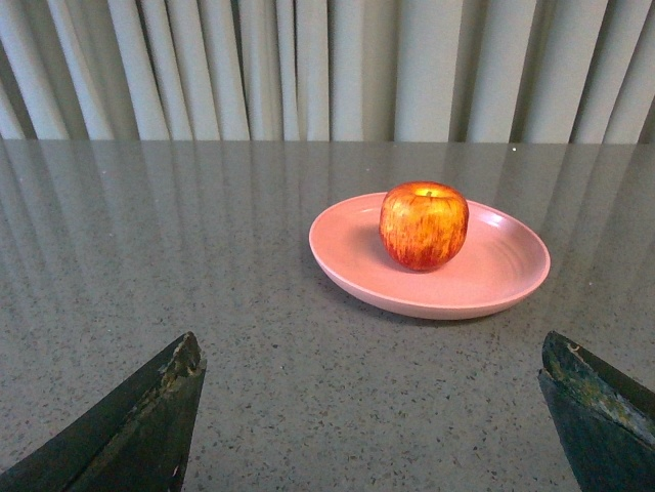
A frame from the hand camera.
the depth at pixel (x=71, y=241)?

Approximately 0.39 m

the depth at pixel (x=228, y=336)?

Approximately 0.28 m

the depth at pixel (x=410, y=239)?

Approximately 0.31 m

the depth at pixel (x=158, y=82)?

Approximately 0.67 m

